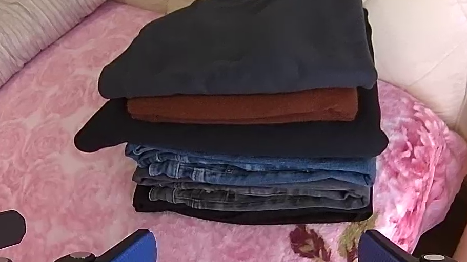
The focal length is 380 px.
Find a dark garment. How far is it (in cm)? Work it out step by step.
Position in the image: (312, 104)
Endpoints: (129, 112), (357, 104)
Size in pixels = √((357 − 129)² + (112 − 104)²) = 228 px
True size ≈ 22.8 cm
Distance from the camera = focal length × true size ÷ size in pixels = 380 × 22.8 ÷ 228 = 38.0 cm
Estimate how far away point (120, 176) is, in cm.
57.8
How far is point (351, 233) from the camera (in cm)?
40.9
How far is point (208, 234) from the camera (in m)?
0.44
